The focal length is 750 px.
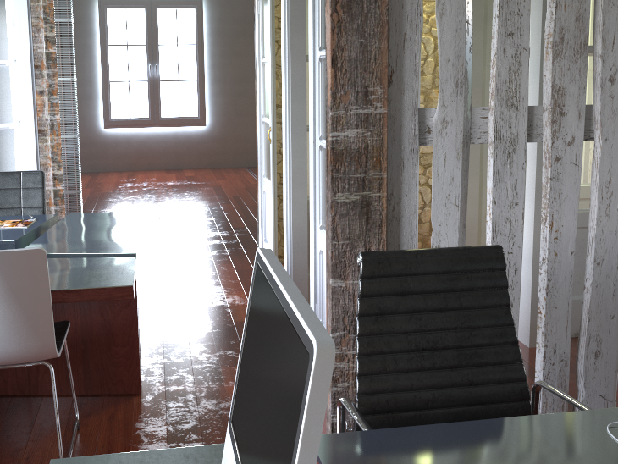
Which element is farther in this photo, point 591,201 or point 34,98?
point 34,98

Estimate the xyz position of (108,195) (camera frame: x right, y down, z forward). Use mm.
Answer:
(-2535, -465, 9387)

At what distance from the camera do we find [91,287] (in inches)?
119

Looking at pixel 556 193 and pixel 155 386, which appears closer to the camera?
pixel 556 193

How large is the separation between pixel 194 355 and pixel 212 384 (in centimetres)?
42

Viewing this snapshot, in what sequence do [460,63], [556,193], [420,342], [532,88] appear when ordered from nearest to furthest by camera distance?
[420,342]
[460,63]
[556,193]
[532,88]

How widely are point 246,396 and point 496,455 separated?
0.64 meters

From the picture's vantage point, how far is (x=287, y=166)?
4589mm

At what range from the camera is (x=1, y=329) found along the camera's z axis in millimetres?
2668

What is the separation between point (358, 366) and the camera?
2.04m

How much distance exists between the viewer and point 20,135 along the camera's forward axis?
5.10 m

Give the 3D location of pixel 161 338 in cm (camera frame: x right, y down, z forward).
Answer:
(-86, 61, 435)

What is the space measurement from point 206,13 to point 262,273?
10.9 m

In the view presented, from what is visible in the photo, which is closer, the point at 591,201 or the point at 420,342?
the point at 420,342

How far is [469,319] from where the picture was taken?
6.94 ft

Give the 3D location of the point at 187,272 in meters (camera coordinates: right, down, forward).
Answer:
(-0.94, 0.31, 5.77)

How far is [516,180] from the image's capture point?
2457 mm

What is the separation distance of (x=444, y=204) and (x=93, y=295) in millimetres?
1485

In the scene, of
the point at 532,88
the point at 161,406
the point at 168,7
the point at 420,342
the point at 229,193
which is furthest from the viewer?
the point at 168,7

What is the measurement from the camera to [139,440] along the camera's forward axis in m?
3.16

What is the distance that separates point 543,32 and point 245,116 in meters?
8.39

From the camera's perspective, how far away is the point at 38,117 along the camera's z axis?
509 centimetres

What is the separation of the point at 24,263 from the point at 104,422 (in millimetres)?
1040
